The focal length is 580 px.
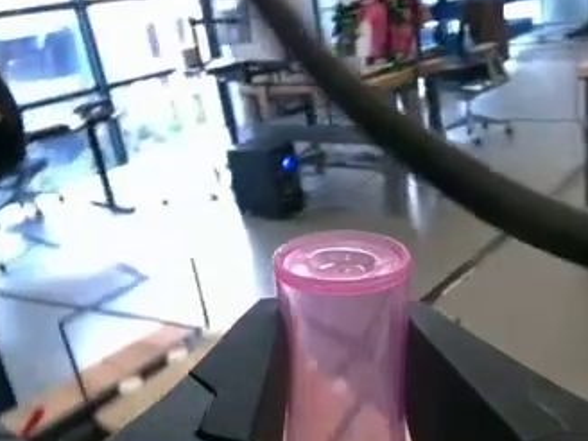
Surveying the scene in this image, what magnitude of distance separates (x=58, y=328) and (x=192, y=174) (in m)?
2.15

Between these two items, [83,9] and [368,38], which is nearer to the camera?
[368,38]

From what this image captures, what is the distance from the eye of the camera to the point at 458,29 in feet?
14.35

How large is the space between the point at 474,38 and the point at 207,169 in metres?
2.34

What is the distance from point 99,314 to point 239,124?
2088mm

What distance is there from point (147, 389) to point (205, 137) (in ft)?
14.61

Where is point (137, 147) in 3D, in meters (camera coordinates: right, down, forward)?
(-1.307, -0.604, 4.907)

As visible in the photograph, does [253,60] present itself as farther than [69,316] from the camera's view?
Yes

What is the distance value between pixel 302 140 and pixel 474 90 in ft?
4.72

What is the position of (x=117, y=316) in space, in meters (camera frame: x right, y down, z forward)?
(-0.912, 0.496, 3.020)

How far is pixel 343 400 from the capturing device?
10.0cm

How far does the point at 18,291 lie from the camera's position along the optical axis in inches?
142.59

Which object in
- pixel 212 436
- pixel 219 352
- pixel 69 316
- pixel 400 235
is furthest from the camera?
pixel 400 235

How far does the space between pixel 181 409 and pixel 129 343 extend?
974mm

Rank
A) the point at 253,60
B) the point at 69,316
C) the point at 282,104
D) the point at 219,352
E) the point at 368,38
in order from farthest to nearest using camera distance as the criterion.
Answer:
1. the point at 253,60
2. the point at 282,104
3. the point at 368,38
4. the point at 69,316
5. the point at 219,352

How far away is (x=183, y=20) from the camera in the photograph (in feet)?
16.48

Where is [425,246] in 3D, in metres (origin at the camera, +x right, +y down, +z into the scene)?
(0.717, 0.142, 3.184)

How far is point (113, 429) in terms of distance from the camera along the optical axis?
2.291 ft

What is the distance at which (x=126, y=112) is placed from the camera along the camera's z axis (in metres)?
4.86

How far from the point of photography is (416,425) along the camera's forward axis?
0.09 m

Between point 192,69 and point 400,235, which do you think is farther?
point 192,69

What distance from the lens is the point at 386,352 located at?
98 millimetres

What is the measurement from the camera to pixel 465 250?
10.050 feet
